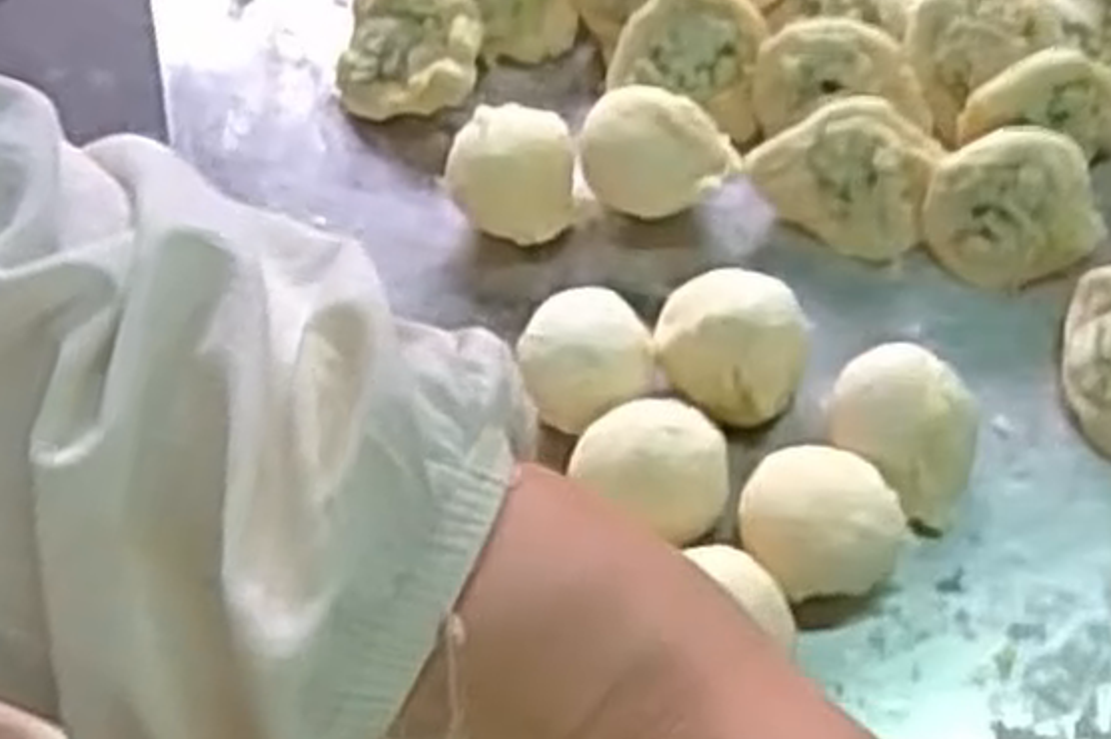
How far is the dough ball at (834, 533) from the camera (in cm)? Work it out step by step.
Endpoints: (737, 523), (907, 523)
True size ≈ 4.9 cm
Size in the image = 907 − 737 = 170 px
Focal length ≈ 1570 px
Depth = focal length × true size / size in the image = 1570 × 4.9 / 170 = 45.3 cm
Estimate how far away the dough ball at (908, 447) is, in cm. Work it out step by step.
Endpoints: (847, 362), (967, 488)
True size ≈ 5.2 cm
Size in the image = √((967 − 847)² + (488 − 362)²) = 174 px
Depth = focal length × true size / size in the image = 1570 × 5.2 / 174 = 46.9 cm
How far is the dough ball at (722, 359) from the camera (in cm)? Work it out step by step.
Endpoints: (732, 268), (732, 430)
True size ≈ 5.0 cm
Size in the image = 430 − 268 = 162 px
Depth = focal length × true size / size in the image = 1570 × 5.0 / 162 = 48.5 cm
